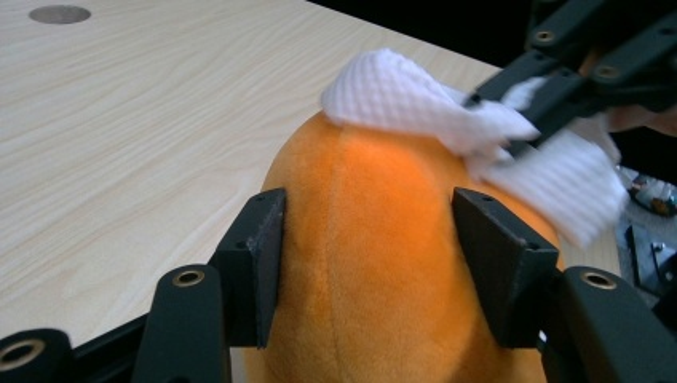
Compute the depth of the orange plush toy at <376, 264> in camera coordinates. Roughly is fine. 77 millimetres
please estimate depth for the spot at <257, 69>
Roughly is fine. 321 millimetres
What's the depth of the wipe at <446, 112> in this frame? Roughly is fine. 110 millimetres
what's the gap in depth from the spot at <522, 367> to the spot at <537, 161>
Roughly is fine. 47 millimetres
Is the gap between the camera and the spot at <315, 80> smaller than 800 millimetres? Yes
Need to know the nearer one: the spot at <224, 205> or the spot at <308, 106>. The spot at <224, 205>
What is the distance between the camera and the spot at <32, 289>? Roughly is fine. 152 millimetres
